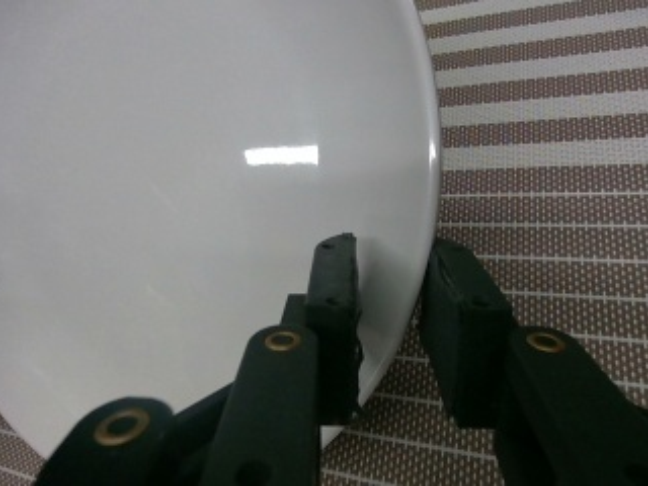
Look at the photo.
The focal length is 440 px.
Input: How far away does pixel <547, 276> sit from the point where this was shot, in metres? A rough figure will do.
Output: 0.14 metres or so.
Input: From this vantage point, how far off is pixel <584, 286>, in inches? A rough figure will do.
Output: 5 inches or so.
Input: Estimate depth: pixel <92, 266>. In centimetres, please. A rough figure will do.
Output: The depth is 17 centimetres.
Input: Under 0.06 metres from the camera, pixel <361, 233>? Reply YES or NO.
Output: NO
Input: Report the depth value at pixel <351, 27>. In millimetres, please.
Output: That's 98 millimetres.
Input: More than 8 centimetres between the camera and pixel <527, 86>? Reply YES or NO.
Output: YES
